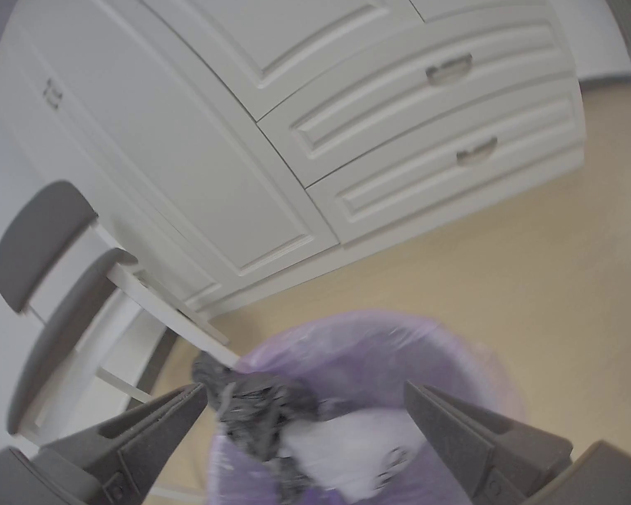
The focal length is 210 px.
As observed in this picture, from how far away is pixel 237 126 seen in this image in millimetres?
421

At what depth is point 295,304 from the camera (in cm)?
64.6

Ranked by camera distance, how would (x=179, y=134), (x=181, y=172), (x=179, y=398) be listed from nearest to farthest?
(x=179, y=398)
(x=179, y=134)
(x=181, y=172)

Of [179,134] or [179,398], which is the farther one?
[179,134]

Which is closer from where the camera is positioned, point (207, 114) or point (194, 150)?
point (207, 114)

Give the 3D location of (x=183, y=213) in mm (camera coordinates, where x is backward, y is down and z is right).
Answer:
(-560, -121, -382)

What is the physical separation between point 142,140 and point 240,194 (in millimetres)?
310

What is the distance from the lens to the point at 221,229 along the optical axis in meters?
0.588

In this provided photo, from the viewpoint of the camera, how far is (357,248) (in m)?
0.605

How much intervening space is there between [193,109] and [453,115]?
55.6cm

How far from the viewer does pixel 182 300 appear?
2.687 feet

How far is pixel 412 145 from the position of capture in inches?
16.70

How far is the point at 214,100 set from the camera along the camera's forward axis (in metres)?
0.385

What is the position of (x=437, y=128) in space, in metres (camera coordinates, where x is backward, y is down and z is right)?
(-0.395, -0.265, 0.259)

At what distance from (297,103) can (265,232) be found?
332 mm

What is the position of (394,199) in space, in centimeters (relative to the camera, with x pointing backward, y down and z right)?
(-50.5, -12.9, 19.0)

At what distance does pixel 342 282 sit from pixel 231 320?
489 mm

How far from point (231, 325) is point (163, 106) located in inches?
29.16

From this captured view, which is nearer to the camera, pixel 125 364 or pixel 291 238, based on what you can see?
pixel 291 238

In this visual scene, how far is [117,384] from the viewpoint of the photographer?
411 mm

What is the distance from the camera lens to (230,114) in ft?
1.329

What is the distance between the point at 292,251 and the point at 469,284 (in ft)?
1.475

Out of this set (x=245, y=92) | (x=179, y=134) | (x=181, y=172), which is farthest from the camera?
(x=181, y=172)
